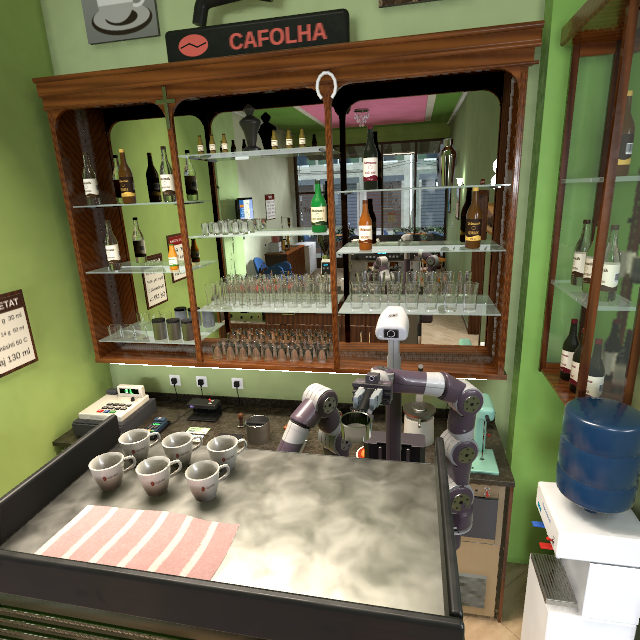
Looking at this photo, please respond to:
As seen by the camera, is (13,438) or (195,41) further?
(13,438)

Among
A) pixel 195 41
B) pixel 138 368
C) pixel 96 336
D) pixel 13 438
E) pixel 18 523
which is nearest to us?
pixel 18 523

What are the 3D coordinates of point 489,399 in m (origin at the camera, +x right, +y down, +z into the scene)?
(0.841, 0.395, 2.191)

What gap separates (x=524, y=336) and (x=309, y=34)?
73.11 inches

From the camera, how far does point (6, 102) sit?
91.21 inches

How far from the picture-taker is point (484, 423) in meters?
2.169

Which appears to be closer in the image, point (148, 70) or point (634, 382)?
point (634, 382)

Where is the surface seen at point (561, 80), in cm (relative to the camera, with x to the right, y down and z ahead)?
(109.1, -108.2, 199.3)

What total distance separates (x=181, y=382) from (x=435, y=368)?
5.632 ft

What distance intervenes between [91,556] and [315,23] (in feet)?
7.475

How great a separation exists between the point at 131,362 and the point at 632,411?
2.619 meters

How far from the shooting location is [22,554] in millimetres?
611

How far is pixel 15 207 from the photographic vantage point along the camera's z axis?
7.807ft

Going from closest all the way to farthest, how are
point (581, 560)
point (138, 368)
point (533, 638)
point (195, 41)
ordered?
1. point (581, 560)
2. point (533, 638)
3. point (195, 41)
4. point (138, 368)

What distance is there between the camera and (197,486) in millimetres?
785

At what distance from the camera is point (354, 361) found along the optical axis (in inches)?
102.72

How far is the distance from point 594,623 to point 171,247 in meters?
2.661

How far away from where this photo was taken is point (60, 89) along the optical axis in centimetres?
234.7

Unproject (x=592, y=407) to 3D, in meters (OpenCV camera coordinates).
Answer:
(1.001, 0.321, 1.622)

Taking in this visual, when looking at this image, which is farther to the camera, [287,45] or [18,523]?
[287,45]

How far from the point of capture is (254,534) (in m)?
0.723

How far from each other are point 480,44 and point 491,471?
1957 mm

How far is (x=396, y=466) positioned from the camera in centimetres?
88.3
